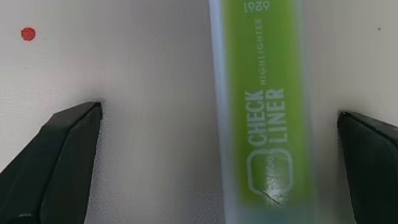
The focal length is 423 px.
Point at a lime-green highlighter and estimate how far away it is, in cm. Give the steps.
Position in the image: (264, 105)
Edge pixels: (219, 119), (305, 111)
Size in the image = sqrt((305 - 219)^2 + (119 - 111)^2) = 86 px
Real size: about 2.2 cm
Distance = focal length * real size / size in the image = 423 * 2.2 / 86 = 10.8 cm
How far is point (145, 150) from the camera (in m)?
0.121
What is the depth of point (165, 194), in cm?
12.1
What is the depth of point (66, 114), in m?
0.107
